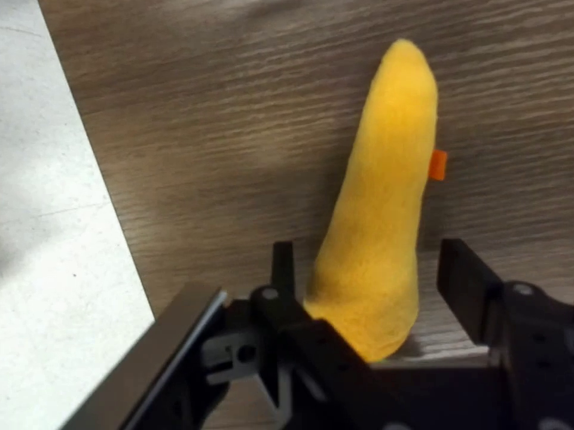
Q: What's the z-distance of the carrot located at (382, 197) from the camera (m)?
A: 0.140
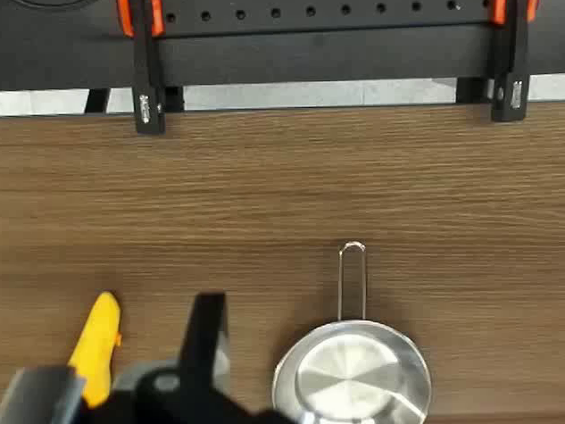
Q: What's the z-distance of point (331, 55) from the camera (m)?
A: 0.491
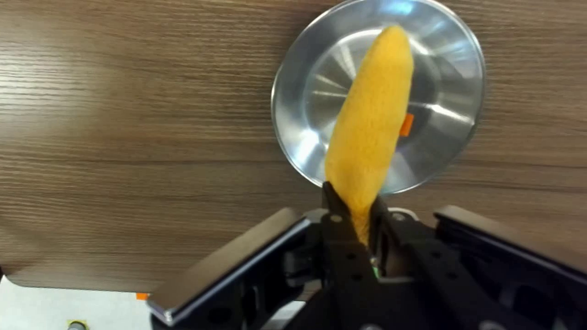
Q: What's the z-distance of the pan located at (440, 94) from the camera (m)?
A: 0.229
